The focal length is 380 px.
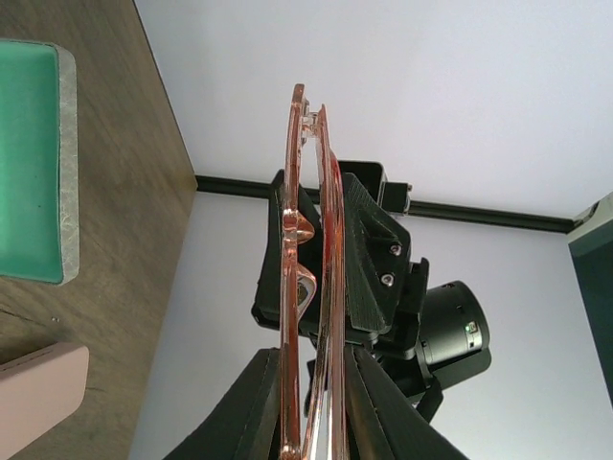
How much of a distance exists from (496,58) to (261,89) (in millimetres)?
370

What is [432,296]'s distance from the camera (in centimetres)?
28.5

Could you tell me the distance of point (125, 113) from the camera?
1.626ft

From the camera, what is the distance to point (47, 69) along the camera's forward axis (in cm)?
23.5

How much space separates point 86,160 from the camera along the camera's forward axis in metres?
0.417

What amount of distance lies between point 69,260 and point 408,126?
0.591m

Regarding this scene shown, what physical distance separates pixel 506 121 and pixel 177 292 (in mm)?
723

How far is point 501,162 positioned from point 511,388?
46.3cm

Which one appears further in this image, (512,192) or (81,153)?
(512,192)

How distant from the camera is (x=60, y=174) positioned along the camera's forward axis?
0.248m

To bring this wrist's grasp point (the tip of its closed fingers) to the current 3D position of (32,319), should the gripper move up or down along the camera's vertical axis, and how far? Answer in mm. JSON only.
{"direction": "down", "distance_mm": 48}

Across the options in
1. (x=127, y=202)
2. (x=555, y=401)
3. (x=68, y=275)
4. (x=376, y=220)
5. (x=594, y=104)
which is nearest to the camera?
(x=376, y=220)

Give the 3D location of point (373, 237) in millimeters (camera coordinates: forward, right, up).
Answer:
(212, 35, -2)

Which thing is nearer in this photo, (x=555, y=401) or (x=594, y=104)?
(x=594, y=104)

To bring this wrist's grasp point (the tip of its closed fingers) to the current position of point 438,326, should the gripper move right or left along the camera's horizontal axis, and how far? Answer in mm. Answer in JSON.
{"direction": "right", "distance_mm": 92}

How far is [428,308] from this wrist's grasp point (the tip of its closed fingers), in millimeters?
203

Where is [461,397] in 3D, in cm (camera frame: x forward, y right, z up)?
(74.4, 30.1, -32.7)

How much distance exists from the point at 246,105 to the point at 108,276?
37.1 cm

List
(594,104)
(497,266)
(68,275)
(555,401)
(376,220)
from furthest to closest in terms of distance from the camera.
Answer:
(497,266), (555,401), (594,104), (68,275), (376,220)

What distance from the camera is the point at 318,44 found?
0.549 meters

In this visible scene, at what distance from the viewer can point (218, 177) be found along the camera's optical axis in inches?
35.06

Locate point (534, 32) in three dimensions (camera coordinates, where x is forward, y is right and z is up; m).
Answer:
(0.508, 0.308, 0.276)

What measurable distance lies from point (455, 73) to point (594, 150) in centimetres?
35.5

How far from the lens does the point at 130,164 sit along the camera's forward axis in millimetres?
523

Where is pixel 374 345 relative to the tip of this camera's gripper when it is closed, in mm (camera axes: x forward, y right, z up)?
(112, 35, -27)

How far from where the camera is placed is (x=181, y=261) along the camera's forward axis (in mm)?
834

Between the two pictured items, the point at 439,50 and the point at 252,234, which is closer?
the point at 439,50
